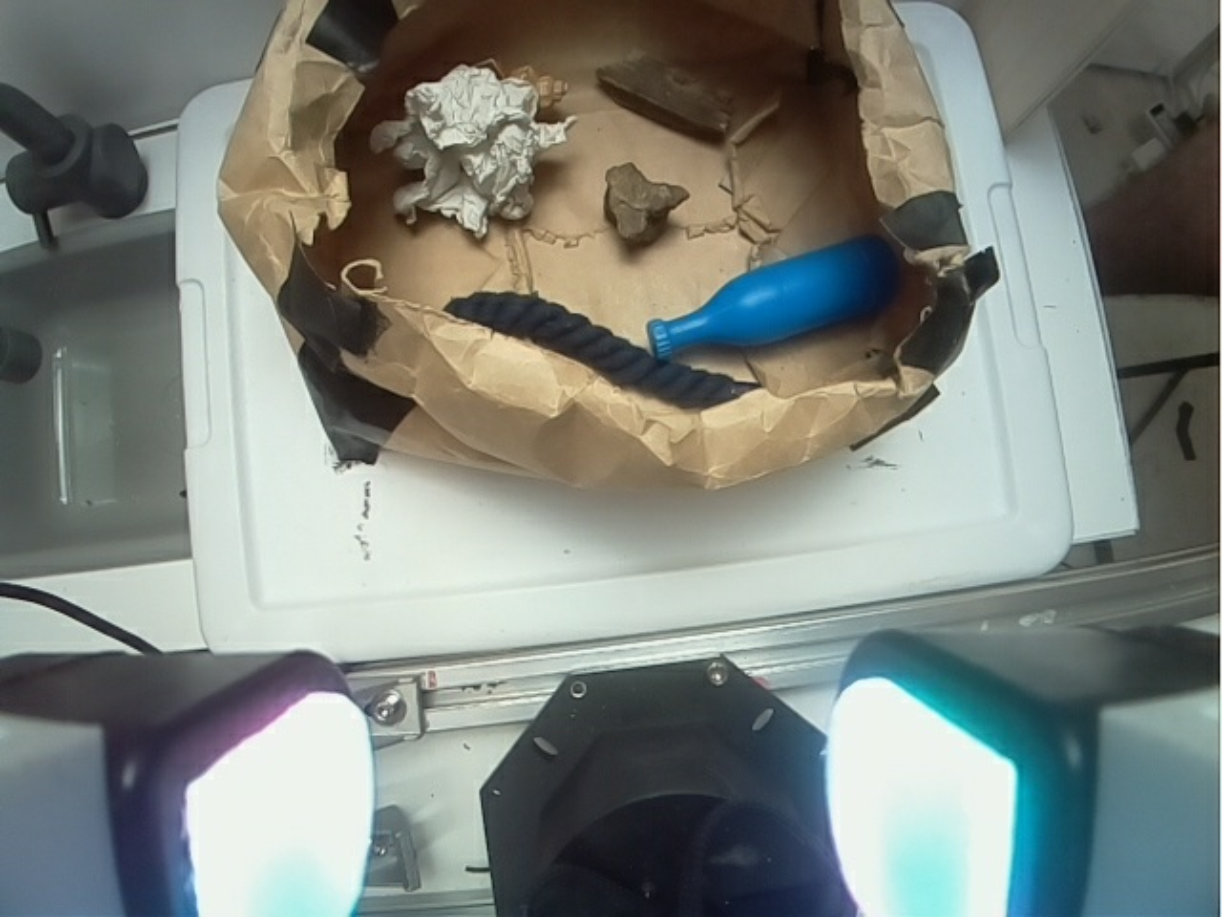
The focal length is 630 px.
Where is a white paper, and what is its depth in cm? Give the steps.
Position in the image: (472, 134)
Edges: (431, 211), (497, 78)
Size in pixels = √((497 - 431)² + (211 - 78)²) = 148 px
Real size ≈ 6.4 cm
Depth = focal length · real size / size in pixels = 630 · 6.4 / 148 = 27.2 cm
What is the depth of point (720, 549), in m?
0.29
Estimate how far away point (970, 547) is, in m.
0.28
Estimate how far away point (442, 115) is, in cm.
25.8
